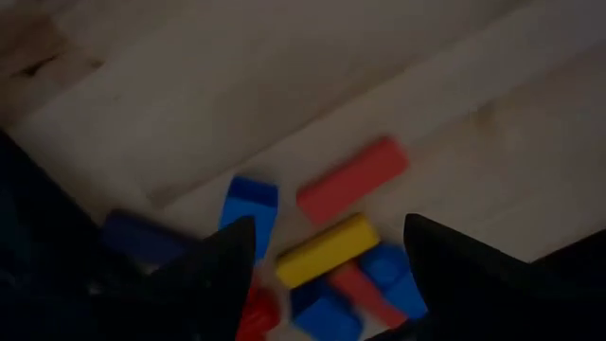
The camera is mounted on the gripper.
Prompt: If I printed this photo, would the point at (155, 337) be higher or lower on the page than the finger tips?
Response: Lower.

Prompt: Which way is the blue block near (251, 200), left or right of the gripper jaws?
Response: Left.

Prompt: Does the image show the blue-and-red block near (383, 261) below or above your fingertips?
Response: Below.

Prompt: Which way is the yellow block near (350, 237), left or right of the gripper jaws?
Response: Right.

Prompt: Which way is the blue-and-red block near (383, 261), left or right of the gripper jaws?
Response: Right.

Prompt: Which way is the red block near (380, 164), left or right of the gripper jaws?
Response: Right.

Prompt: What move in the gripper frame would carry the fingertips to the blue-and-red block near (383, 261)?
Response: Right by 46 mm, down by 79 mm and forward by 87 mm.

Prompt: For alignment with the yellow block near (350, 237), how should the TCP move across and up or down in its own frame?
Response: Right by 22 mm and down by 61 mm.

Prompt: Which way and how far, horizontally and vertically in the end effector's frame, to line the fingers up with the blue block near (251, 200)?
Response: Left by 43 mm and down by 23 mm.

